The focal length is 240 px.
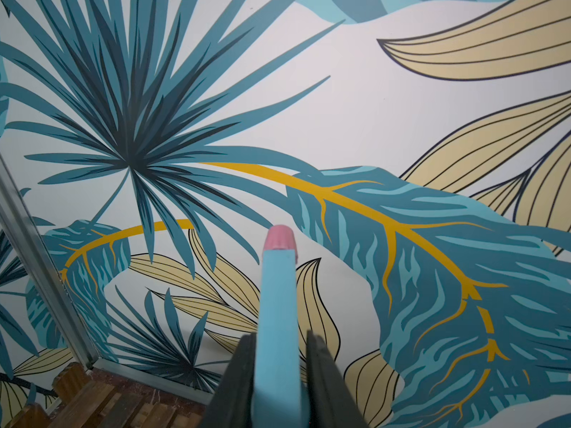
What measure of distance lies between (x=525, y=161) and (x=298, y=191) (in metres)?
0.225

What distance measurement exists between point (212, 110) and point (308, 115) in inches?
4.73

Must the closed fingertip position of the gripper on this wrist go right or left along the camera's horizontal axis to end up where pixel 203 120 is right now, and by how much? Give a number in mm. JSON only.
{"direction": "left", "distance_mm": 103}

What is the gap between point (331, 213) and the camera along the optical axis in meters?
0.305

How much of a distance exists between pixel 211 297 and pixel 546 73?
47.9cm

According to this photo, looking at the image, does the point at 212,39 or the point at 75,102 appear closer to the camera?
the point at 212,39

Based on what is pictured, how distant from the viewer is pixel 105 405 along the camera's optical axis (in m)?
0.248

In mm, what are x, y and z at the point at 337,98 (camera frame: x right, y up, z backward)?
(55, 114, -254)

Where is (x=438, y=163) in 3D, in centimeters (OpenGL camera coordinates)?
(16.0, 4.9, -25.4)

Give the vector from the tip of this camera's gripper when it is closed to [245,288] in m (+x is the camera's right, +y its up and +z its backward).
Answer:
(-0.063, -0.062, -0.292)

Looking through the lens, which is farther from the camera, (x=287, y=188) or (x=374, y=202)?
(x=287, y=188)

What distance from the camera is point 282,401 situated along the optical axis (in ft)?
0.224

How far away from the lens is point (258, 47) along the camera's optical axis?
254mm

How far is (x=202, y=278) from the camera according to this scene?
40.5cm

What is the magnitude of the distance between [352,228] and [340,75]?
0.532 feet

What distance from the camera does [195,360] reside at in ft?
1.642

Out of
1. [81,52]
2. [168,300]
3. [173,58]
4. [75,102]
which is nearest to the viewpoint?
[173,58]

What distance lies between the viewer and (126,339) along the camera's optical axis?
1.789ft

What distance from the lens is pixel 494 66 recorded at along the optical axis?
0.704ft

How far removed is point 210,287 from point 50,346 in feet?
1.507

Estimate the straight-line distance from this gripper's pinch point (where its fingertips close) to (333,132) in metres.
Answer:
0.225

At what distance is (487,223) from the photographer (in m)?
0.263

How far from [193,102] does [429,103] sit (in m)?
0.262

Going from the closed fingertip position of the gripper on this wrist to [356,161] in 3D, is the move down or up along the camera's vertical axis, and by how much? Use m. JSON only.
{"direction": "up", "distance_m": 0.105}

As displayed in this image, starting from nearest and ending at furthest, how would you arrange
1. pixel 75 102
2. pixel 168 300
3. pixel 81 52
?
pixel 81 52 < pixel 75 102 < pixel 168 300

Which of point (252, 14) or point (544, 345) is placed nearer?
point (252, 14)

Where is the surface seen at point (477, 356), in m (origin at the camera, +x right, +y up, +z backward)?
(0.254, -0.176, -0.326)
